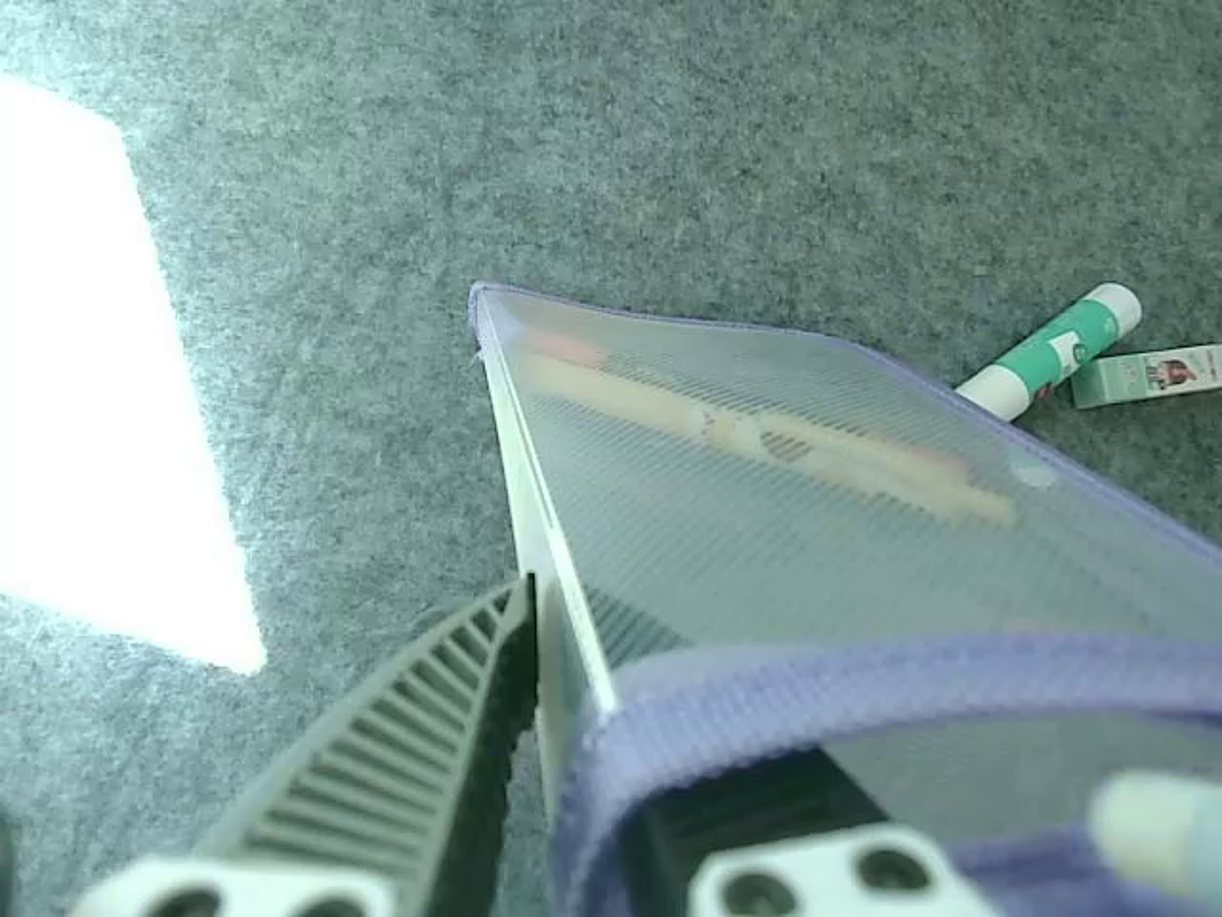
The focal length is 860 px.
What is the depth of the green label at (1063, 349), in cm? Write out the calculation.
Actual span ≈ 1.8 cm
Endpoints: (1045, 326), (1076, 367)
Span in pixels = √((1076 - 1045)² + (367 - 326)²) = 51 px
Distance = focal length · actual span / span in pixels = 860 · 1.8 / 51 = 30.4 cm
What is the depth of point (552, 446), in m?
0.164
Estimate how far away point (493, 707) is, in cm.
10.5
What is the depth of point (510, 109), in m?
0.295
